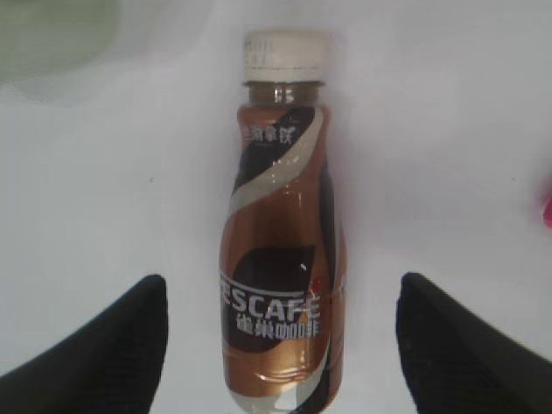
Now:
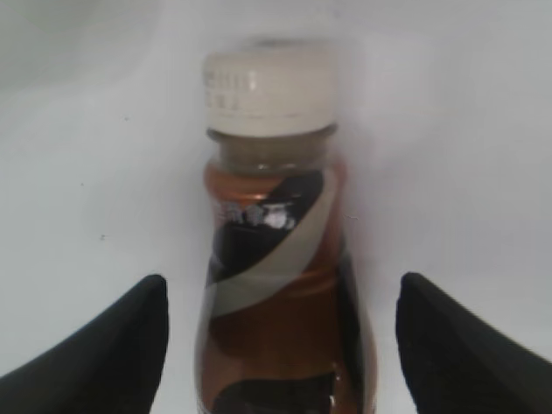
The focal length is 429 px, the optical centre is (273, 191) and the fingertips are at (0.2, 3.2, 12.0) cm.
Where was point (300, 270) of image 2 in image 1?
[296, 173]
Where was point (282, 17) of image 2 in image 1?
[293, 15]
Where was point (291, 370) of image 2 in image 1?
[286, 241]
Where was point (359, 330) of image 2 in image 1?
[334, 226]
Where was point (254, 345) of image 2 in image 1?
[263, 224]
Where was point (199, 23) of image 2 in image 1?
[238, 18]
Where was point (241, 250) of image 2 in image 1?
[259, 160]
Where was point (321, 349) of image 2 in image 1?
[307, 228]
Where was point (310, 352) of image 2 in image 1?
[300, 229]
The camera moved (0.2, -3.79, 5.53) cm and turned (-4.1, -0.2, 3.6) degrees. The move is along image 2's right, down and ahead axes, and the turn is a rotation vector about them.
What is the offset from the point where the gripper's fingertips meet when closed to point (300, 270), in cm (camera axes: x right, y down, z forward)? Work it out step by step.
Match in image 1: (296, 173)
Lens distortion: small
Without the rotation = (296, 173) rotated by (4.1, 0.2, -3.6) degrees = (295, 141)
Parallax in y = 141 − 270 = -129 px
Pixels from centre = 141 − 191 = -50 px
Depth = (focal length × move down − pixels from centre × move ahead) / parallax = (429 × (-3.79) − (-50) × 5.53) / (-129) = (-1625.91 − (-276.5)) / (-129) = -1349.41 / (-129) = 10.5 cm
Right of the camera = (x − centre x) × depth / focal length = (300 − 273) × 10.5 / 429 = 0.7 cm
Down from the camera = (y − centre y) × depth / focal length = (270 − 191) × 10.5 / 429 = 1.9 cm
Offset = (right, down, depth) − fingertips = (0.7, 1.9, 10.5) − (0.2, 3.2, 12.0) = (0.5, -1.3, -1.5) cm
Would closing now pinch that exact spot? maybe
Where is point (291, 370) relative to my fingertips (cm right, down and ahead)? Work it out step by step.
Match in image 1: (286, 241)
Lens distortion: small
Without the rotation = (286, 241) rotated by (4.1, 0.2, -3.6) degrees = (290, 209)
Parallax in y = 209 − 370 = -161 px
Pixels from centre = 209 − 191 = 18 px
Depth = (focal length × move down − pixels from centre × move ahead) / parallax = (429 × (-3.79) − 18 × 5.53) / (-161) = (-1625.91 − 99.54) / (-161) = -1725.45 / (-161) = 10.7 cm
Right of the camera = (x − centre x) × depth / focal length = (291 − 273) × 10.7 / 429 = 0.4 cm
Down from the camera = (y − centre y) × depth / focal length = (370 − 191) × 10.7 / 429 = 4.5 cm
Offset = (right, down, depth) − fingertips = (0.4, 4.5, 10.7) − (0.2, 3.2, 12.0) = (0.2, 1.3, -1.3) cm
Would closing now pinch that exact spot? yes
